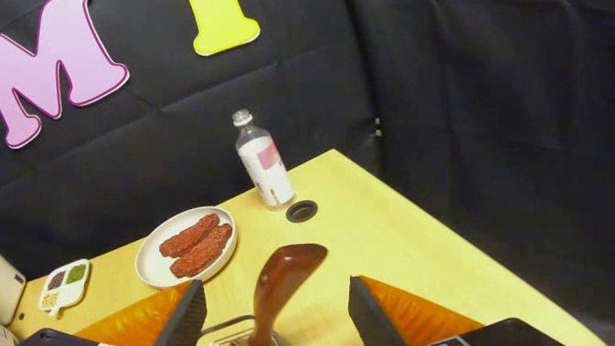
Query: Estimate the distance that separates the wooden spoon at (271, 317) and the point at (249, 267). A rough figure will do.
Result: approx 27 centimetres
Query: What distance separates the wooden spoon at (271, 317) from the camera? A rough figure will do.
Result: It's roughly 16 centimetres from the lens.
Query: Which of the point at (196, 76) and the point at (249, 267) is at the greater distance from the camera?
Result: Farther: the point at (196, 76)
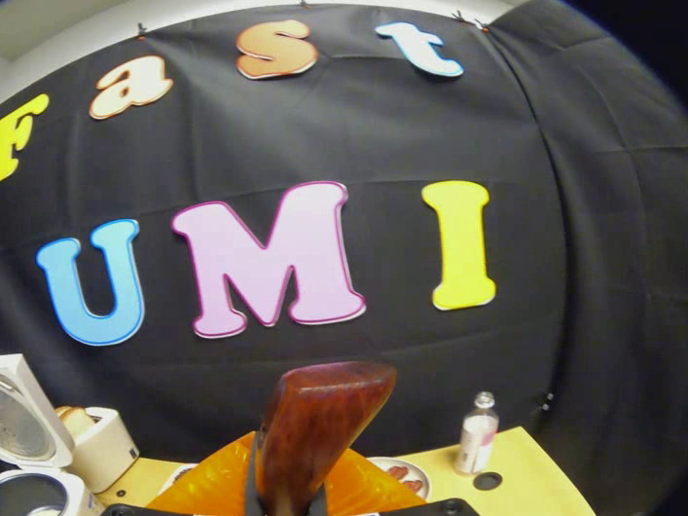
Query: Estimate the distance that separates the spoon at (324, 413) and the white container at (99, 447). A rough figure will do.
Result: approx 68 centimetres
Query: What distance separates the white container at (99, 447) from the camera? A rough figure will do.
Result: It's roughly 37 centimetres from the lens.
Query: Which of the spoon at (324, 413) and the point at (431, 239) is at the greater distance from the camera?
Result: Farther: the point at (431, 239)
